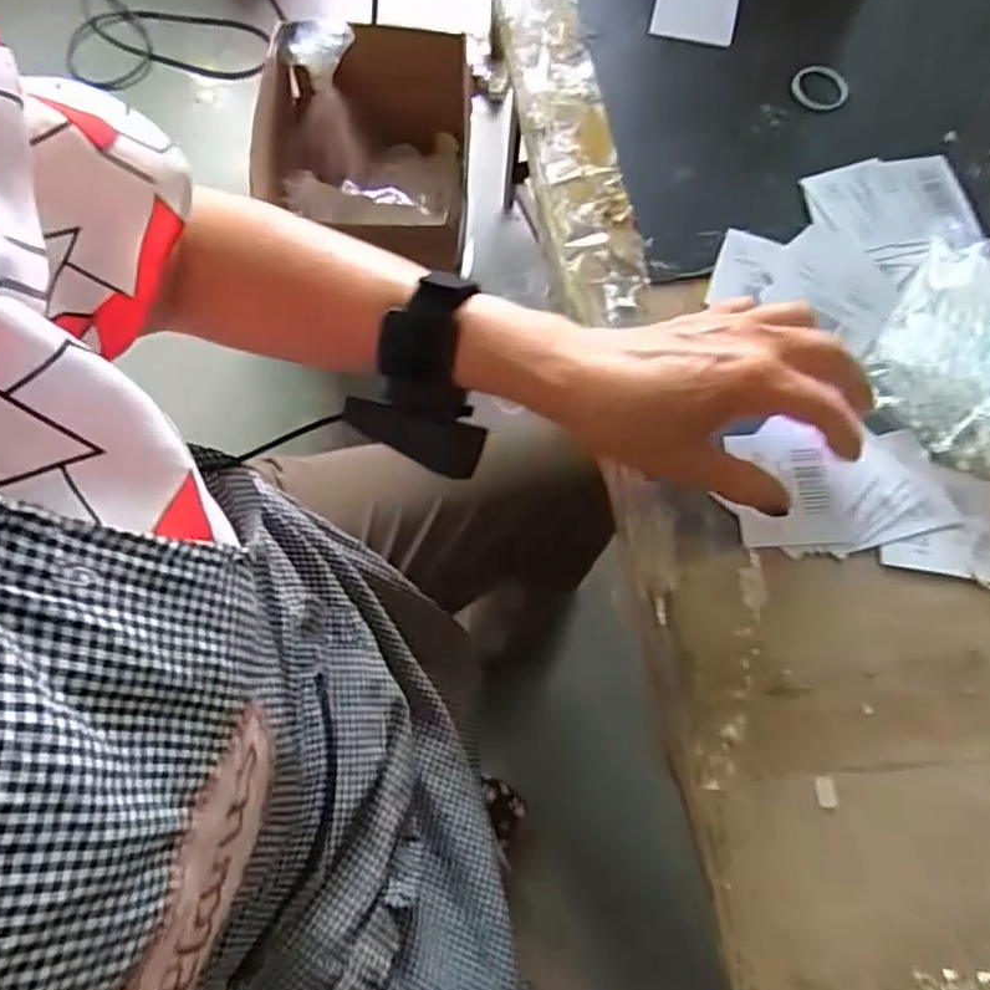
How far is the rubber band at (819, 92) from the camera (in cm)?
44.0
